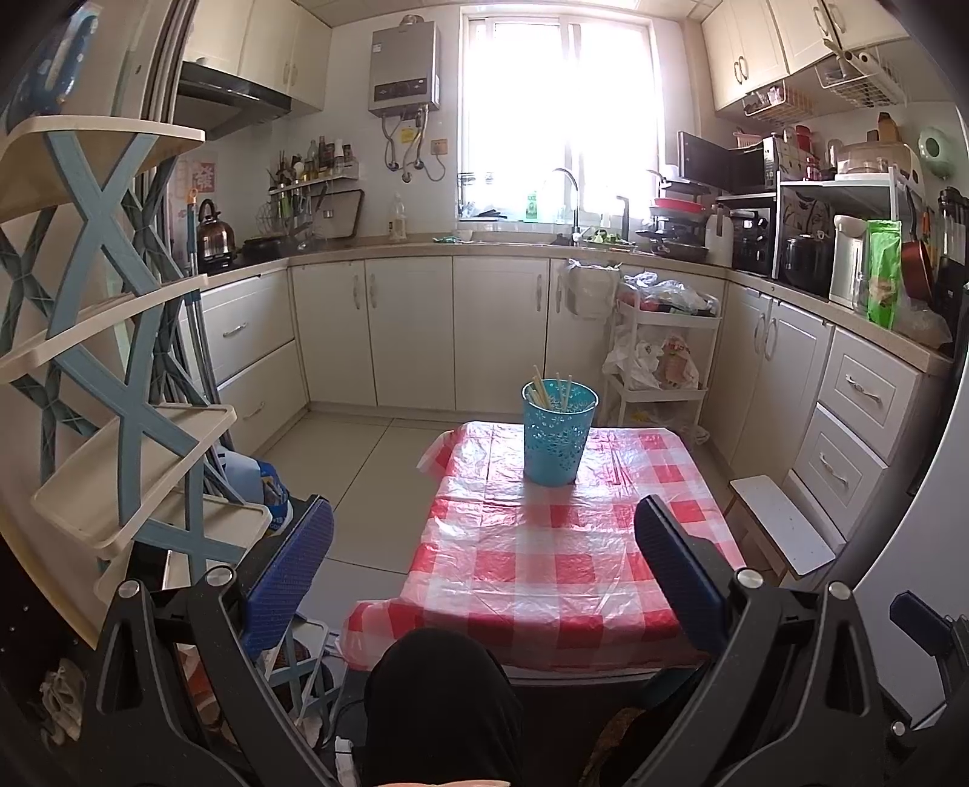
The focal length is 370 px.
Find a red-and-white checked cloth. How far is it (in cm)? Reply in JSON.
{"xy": [545, 545], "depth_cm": 51.5}
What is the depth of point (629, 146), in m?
1.583
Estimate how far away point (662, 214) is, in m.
1.395
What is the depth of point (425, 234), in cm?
181.2
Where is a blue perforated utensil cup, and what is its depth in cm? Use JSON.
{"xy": [558, 433], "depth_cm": 59.3}
